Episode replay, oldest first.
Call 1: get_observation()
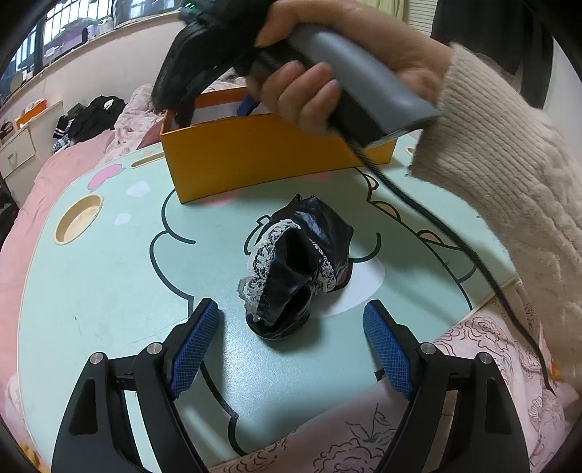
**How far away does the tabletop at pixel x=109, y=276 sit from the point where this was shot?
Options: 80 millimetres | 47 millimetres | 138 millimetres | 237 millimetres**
138 millimetres

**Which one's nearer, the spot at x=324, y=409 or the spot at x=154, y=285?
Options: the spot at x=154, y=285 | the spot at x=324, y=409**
the spot at x=324, y=409

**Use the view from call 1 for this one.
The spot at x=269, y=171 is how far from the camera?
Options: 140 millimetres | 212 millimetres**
212 millimetres

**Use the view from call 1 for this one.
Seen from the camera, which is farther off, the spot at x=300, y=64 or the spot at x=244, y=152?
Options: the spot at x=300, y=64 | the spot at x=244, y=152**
the spot at x=244, y=152

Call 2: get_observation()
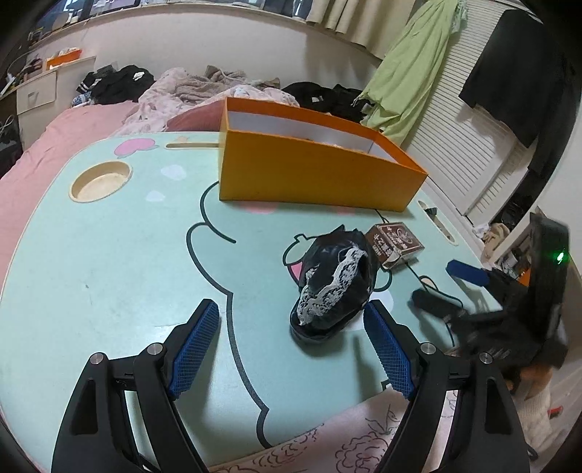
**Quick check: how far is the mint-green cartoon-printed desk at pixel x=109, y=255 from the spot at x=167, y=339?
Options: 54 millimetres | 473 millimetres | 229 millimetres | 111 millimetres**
111 millimetres

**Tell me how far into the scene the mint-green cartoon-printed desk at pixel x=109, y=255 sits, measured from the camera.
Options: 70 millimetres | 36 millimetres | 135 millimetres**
135 millimetres

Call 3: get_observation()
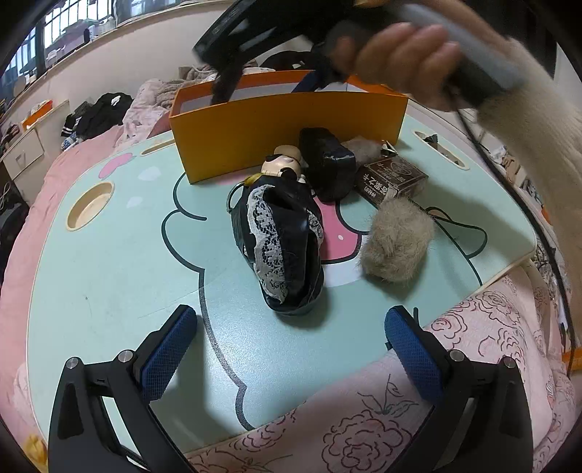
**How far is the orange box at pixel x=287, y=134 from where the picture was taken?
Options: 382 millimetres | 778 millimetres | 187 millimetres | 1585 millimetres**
187 millimetres

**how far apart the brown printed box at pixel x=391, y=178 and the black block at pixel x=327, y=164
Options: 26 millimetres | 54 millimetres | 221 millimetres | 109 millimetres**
54 millimetres

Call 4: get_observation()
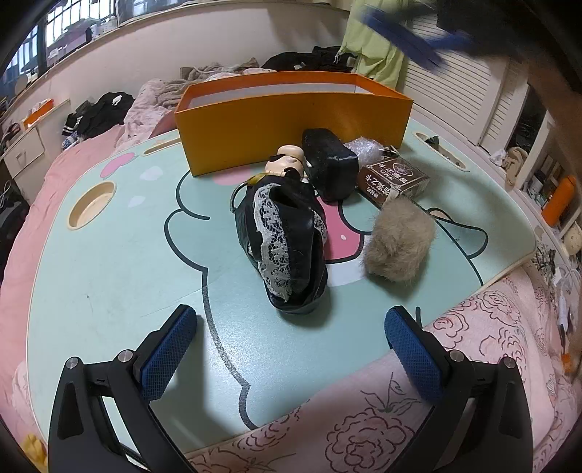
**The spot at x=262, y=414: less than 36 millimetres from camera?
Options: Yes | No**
No

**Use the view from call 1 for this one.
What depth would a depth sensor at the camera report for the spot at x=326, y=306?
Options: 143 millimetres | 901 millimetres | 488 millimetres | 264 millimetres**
143 millimetres

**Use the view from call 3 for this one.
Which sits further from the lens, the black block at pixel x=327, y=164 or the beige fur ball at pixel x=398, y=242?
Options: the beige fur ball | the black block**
the black block

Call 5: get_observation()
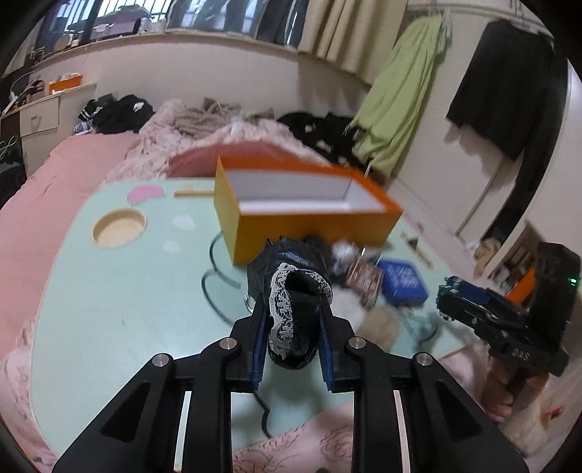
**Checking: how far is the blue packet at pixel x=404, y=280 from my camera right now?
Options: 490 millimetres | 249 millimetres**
249 millimetres

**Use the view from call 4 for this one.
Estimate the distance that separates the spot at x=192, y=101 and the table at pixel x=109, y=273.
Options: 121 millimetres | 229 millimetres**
229 millimetres

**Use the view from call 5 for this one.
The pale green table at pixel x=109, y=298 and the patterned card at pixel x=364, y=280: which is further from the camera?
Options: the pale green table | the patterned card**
the patterned card

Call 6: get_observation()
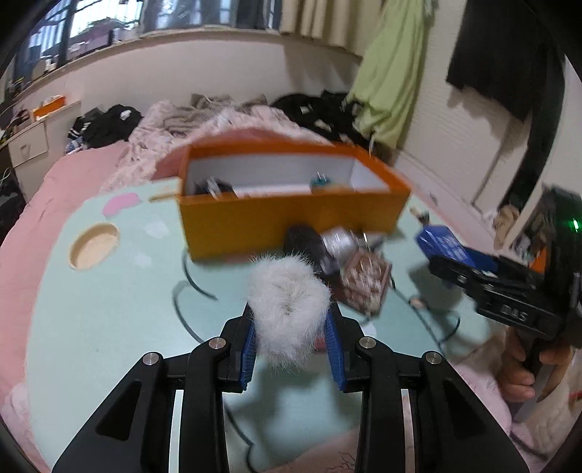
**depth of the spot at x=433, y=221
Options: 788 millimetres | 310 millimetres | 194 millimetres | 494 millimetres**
310 millimetres

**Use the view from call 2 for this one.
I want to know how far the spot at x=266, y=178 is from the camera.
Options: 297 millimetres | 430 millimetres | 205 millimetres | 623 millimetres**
205 millimetres

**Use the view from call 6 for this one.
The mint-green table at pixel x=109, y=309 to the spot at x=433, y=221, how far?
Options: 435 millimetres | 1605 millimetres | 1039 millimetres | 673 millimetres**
435 millimetres

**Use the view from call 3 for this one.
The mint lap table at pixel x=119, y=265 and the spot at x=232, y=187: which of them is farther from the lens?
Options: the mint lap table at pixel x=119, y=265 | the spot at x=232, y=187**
the spot at x=232, y=187

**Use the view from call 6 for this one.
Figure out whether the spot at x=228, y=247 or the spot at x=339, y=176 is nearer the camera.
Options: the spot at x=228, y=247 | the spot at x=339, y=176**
the spot at x=228, y=247

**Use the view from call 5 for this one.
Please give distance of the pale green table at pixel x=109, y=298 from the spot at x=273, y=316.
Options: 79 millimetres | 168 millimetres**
168 millimetres

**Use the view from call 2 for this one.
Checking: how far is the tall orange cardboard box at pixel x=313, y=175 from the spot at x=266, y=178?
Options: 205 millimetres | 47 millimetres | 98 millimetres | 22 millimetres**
47 millimetres

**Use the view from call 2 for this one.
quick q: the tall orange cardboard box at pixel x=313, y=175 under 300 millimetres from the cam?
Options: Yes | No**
Yes

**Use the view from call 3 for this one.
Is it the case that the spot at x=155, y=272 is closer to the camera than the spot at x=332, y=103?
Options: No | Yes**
Yes

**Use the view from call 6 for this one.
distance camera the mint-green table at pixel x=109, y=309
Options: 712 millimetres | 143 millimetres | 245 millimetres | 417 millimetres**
143 millimetres

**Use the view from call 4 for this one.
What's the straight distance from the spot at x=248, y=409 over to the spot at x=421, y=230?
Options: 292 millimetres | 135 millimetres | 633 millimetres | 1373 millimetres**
135 millimetres

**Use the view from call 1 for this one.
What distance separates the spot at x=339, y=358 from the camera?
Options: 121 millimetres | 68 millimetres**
121 millimetres

